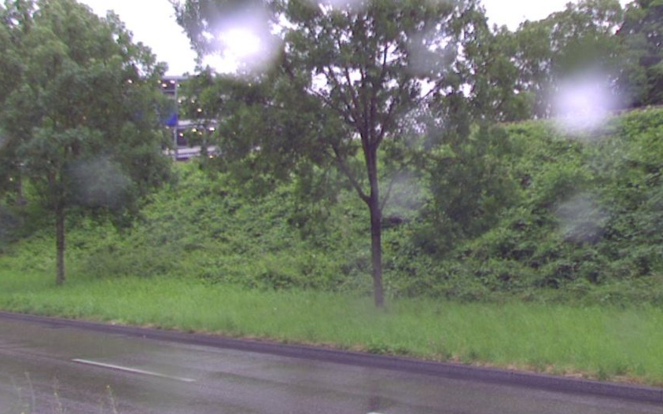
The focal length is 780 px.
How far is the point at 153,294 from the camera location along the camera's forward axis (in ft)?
75.3

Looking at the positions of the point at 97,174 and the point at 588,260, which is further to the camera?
the point at 97,174

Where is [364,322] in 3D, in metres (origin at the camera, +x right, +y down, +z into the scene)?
(0.63, 2.11, 14.65)

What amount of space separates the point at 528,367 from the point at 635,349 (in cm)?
140

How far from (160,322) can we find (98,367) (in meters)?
4.88

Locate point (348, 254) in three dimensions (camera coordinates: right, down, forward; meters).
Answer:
(0.53, 1.38, 23.58)

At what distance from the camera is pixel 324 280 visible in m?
22.2

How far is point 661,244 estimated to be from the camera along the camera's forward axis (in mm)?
18369

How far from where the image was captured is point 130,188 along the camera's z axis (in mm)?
25255

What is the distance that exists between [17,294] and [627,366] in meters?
20.8

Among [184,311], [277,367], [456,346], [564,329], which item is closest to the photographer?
[456,346]

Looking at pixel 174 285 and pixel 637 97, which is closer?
pixel 174 285

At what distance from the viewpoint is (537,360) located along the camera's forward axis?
1049 centimetres

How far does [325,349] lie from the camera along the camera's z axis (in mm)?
12653

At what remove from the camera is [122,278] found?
2937cm

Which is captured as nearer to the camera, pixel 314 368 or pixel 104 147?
pixel 314 368

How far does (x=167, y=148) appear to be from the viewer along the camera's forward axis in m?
27.6

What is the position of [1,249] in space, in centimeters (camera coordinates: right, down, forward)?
(-1825, 233, 4466)

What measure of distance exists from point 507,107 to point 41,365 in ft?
34.9

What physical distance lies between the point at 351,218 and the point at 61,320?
1100 centimetres

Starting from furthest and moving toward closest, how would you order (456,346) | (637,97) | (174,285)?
(637,97)
(174,285)
(456,346)

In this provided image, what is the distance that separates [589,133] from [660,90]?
80.0ft

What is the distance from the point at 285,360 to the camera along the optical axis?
13.3 m
